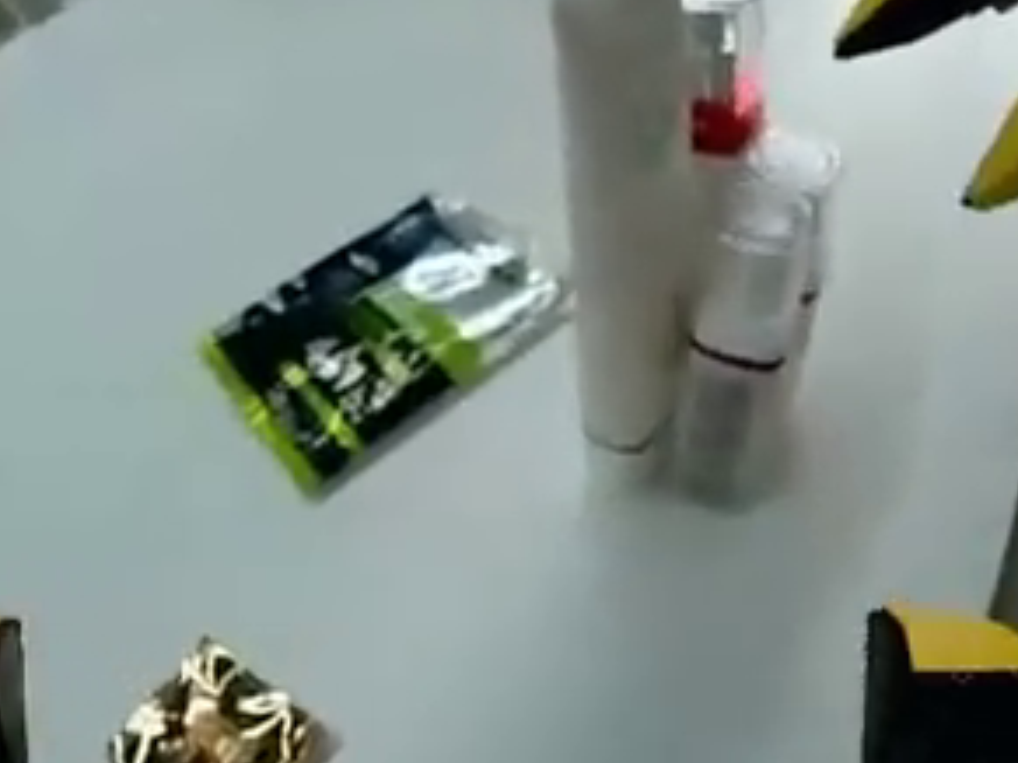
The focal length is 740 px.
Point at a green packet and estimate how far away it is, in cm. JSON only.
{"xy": [376, 330], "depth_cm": 33.4}
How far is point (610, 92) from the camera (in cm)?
14.3
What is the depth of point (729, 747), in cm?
18.2
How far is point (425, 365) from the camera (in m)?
0.315
